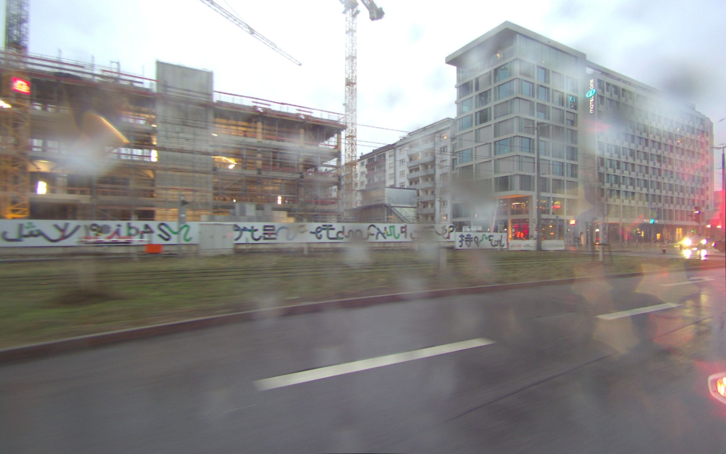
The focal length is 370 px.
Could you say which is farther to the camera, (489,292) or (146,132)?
(146,132)

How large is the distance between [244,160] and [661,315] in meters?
51.7

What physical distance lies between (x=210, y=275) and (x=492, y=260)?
571 inches

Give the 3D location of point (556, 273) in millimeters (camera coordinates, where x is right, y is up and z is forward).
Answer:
(6229, -1377, 12180)

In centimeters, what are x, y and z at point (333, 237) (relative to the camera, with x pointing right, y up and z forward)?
(-354, -82, 4043)

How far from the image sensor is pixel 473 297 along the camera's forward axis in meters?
8.64

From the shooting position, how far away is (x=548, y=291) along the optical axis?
9019mm

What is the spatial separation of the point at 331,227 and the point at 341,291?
105 ft

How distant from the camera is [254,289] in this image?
380 inches

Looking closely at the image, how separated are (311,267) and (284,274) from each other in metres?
3.28

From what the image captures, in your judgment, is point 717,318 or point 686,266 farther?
point 686,266

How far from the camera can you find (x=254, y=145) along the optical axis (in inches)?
1791

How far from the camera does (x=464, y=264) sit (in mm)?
17979

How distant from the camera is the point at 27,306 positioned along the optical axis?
726 centimetres

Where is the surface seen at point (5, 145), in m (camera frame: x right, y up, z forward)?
(-30.05, 6.71, 31.06)

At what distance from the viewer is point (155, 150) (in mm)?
39612

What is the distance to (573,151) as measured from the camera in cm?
7049

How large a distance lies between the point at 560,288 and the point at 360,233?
33.0m

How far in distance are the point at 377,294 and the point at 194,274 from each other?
9004 mm

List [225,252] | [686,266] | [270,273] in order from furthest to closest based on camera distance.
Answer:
[225,252]
[686,266]
[270,273]

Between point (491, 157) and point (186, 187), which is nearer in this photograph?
point (186, 187)

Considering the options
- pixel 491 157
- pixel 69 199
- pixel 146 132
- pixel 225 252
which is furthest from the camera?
pixel 491 157

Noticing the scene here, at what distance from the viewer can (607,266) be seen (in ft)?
49.1
